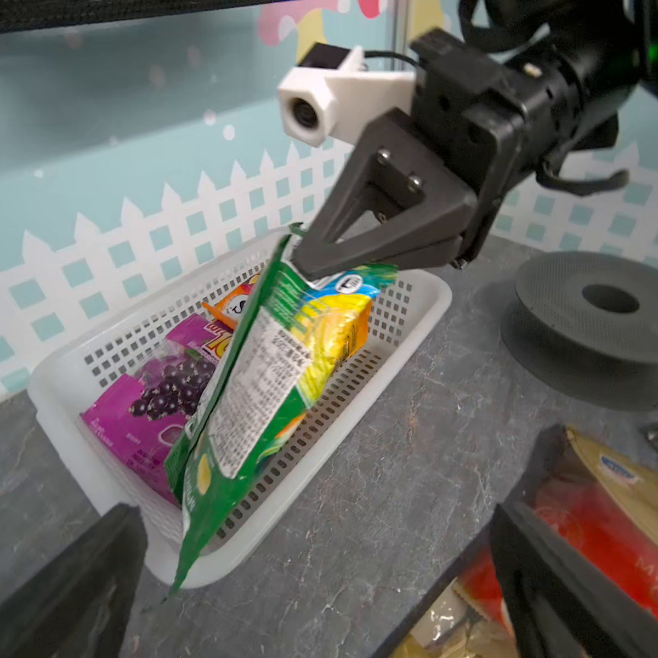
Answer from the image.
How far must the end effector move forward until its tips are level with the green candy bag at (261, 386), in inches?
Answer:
Approximately 2.7 inches
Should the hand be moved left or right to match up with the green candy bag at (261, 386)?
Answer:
Left
